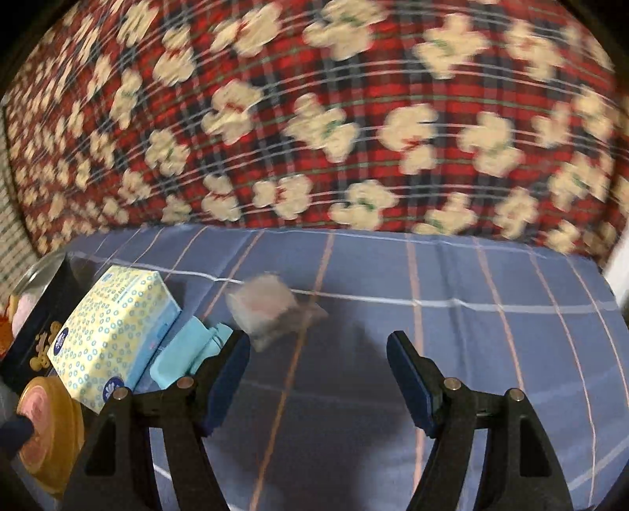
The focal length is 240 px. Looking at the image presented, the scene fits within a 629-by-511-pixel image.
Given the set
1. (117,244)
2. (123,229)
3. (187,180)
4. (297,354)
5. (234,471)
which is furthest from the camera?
(123,229)

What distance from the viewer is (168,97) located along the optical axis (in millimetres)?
185

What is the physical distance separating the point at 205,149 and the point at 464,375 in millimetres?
340

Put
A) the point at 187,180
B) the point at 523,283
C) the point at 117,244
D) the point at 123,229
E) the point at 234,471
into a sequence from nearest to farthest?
the point at 234,471 → the point at 523,283 → the point at 187,180 → the point at 117,244 → the point at 123,229

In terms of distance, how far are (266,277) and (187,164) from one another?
193 mm

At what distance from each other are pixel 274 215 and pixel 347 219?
0.311 ft

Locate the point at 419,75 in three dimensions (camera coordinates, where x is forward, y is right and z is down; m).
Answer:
(0.160, 0.098, -0.188)

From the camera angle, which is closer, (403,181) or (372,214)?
(403,181)

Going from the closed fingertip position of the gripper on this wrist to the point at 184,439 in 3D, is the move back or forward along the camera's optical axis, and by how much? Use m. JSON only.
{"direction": "back", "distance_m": 0.082}

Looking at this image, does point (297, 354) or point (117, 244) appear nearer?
point (297, 354)

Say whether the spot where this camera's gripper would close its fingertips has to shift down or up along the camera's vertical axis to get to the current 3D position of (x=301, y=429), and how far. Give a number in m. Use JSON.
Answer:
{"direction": "down", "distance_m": 0.061}

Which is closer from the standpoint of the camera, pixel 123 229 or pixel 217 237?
pixel 217 237

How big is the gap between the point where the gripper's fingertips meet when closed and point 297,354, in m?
0.049

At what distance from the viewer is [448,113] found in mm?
177

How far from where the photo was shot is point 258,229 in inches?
12.13

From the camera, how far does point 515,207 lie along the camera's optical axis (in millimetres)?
216

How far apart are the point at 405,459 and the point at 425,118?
0.284 metres

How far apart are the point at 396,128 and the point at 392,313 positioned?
181mm

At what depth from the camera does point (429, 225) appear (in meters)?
0.271

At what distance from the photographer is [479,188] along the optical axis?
220 millimetres

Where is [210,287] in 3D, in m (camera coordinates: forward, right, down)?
(0.229, -0.108, 0.017)

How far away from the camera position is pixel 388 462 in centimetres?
10.4

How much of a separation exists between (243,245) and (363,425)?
233 mm

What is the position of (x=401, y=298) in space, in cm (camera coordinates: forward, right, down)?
(20.2, 7.4, 2.4)

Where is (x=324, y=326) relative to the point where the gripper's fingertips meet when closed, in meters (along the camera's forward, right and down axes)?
(0.058, 0.005, 0.007)

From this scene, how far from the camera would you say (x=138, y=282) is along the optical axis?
15.8 cm

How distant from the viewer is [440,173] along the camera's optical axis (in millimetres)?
224
